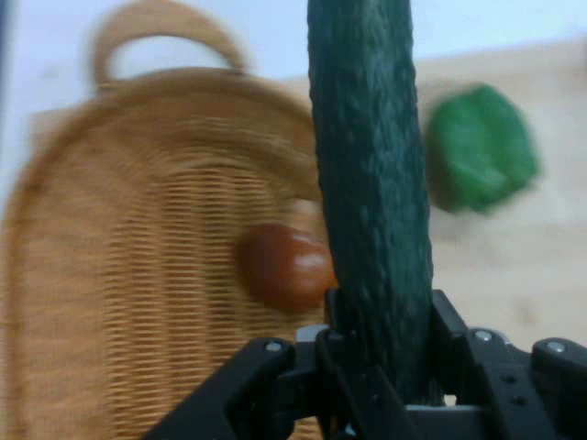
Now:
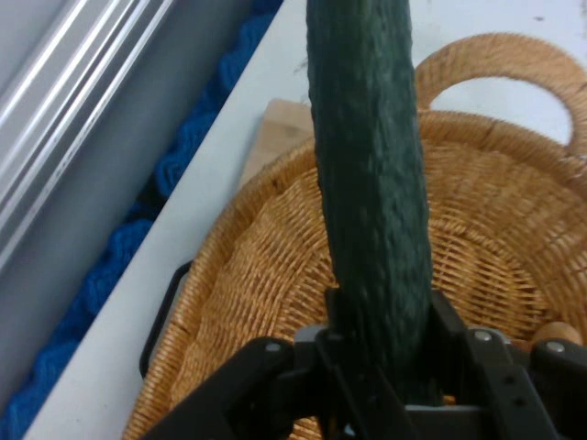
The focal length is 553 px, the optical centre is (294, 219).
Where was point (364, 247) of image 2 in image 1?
moved
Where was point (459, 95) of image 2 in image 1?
[181, 53]
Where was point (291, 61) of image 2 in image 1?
[35, 78]
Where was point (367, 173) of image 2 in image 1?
moved
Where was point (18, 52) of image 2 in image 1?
out of view
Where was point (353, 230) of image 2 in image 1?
moved
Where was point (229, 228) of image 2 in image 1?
[17, 237]
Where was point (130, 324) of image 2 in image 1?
out of view
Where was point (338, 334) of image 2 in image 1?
on the gripper
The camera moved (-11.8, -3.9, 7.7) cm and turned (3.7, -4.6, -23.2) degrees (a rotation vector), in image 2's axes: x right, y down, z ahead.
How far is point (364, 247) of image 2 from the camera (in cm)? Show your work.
Match in image 1: it moved, so can't triangulate
Estimated depth ≈ 14.4 cm
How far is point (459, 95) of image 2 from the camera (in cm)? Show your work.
Match in image 1: (181, 53)
Lens distortion: small
Corrected for the turn = (181, 53) rotated by (-3.7, 4.6, 23.2) degrees = (292, 70)
Shift in x = 292 − 459 = -167 px
Pixels from centre = 292 − 294 = -2 px
Depth = (focal length × move right − pixels from centre × move ahead) / shift = (553 × (-11.8) − (-2) × 7.7) / (-167) = (-6525.4 − (-15.4)) / (-167) = -6510 / (-167) = 39.0 cm
